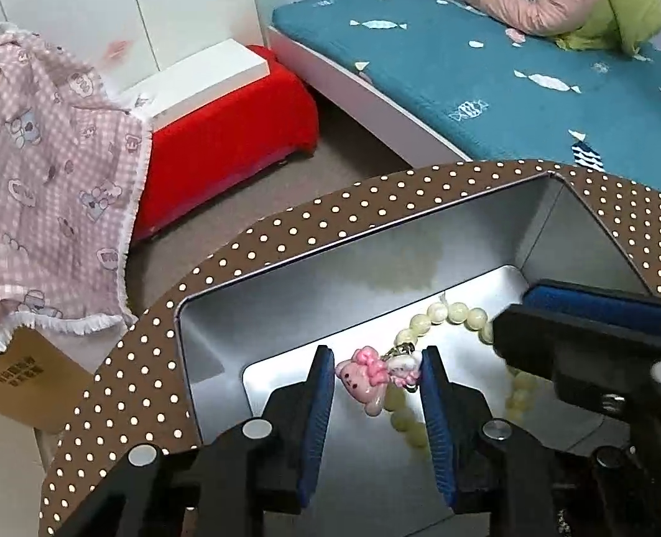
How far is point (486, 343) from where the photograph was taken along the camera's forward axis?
15.5 cm

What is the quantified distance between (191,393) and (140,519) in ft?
0.16

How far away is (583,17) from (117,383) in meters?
1.25

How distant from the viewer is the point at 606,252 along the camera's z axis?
0.10 m

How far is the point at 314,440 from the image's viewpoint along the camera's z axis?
8.5 centimetres

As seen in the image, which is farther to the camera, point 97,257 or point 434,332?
point 97,257

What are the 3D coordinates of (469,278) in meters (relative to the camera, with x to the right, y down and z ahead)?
(0.064, 0.005, 0.168)

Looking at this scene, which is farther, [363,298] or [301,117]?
[301,117]

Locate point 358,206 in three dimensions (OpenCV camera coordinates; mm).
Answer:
(15, -34, 210)

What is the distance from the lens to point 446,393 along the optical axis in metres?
0.09

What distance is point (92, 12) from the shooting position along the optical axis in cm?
77.2

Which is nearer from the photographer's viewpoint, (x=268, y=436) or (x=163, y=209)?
(x=268, y=436)

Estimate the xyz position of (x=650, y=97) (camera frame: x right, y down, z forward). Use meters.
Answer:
(0.860, -0.476, 0.688)

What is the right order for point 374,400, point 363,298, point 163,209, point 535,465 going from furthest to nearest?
1. point 163,209
2. point 363,298
3. point 374,400
4. point 535,465

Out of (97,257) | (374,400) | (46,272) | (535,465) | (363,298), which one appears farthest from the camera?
(97,257)

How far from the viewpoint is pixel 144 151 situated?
2.905 ft

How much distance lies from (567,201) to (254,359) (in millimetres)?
143

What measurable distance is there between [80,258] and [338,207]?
2.452ft

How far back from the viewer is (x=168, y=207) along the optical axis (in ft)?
3.44

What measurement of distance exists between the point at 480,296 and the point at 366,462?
0.298 feet

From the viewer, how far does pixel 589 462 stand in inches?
2.30

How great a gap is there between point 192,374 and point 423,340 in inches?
3.88

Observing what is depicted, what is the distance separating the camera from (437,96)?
71.5 cm
